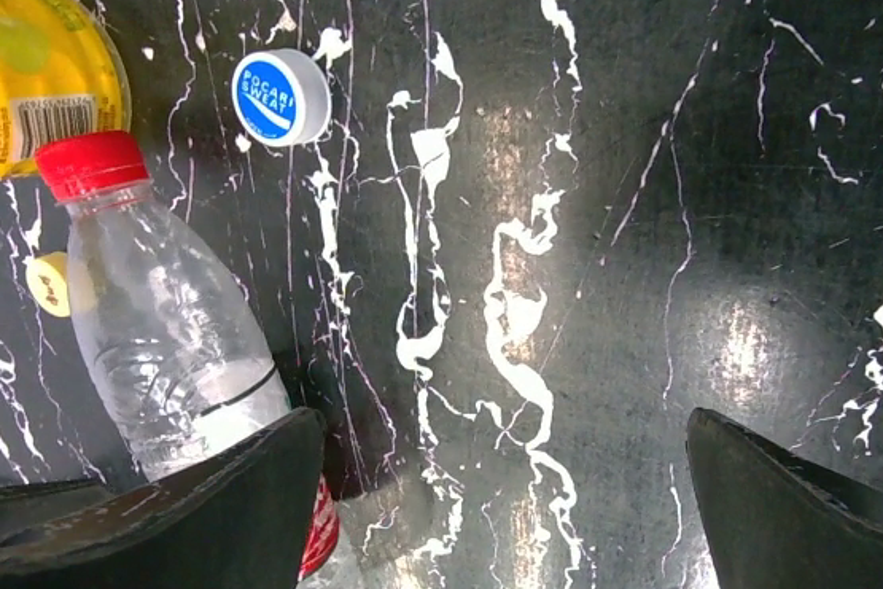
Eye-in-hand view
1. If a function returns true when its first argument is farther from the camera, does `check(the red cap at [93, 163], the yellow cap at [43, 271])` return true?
no
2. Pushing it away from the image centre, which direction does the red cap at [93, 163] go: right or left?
left
